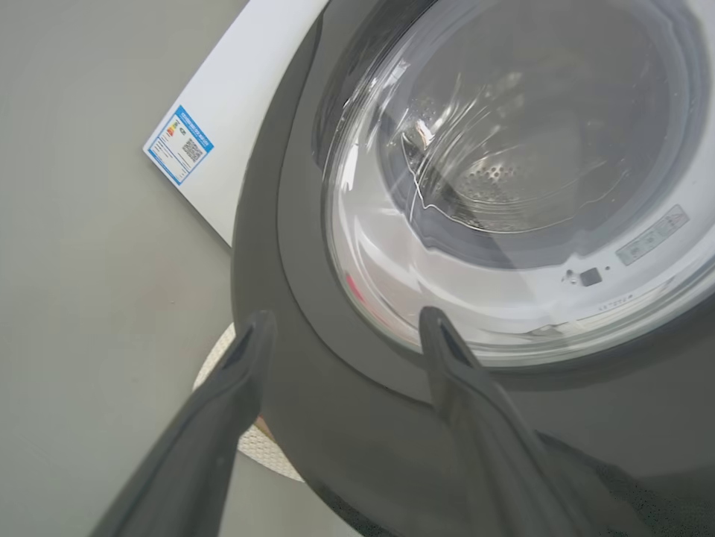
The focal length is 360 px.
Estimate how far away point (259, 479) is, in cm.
56.3
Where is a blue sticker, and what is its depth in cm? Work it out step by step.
Position in the image: (182, 146)
Opposite edges: (162, 129), (199, 163)
Span in pixels = √((199 - 162)² + (163 - 129)²) = 50 px
Actual span ≈ 7.4 cm
Depth = focal length × actual span / span in pixels = 360 × 7.4 / 50 = 53.3 cm
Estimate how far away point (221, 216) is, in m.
0.61
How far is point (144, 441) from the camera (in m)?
0.46
